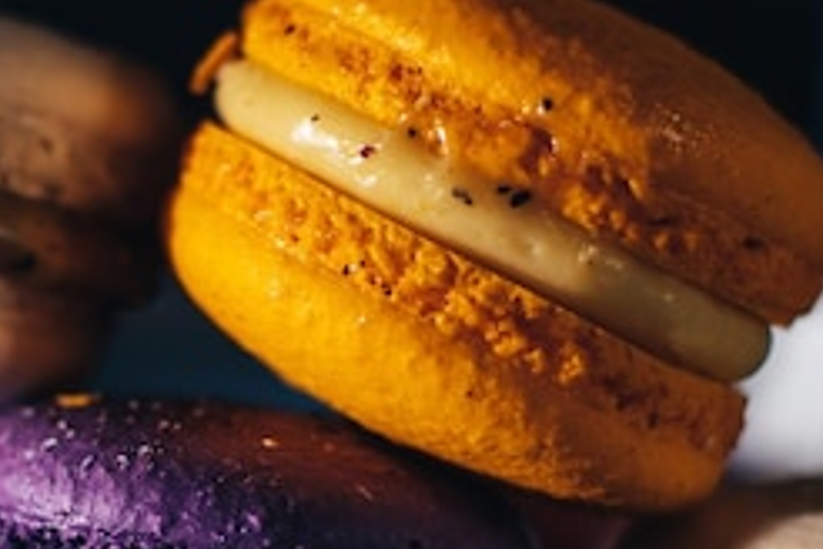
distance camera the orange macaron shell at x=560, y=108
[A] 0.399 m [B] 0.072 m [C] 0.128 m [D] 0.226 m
[D]
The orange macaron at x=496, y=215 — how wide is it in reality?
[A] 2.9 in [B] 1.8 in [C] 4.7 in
[B]
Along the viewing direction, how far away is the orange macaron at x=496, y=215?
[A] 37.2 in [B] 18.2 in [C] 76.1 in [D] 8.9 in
[D]
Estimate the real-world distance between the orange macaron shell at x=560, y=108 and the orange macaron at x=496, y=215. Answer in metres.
0.009 m
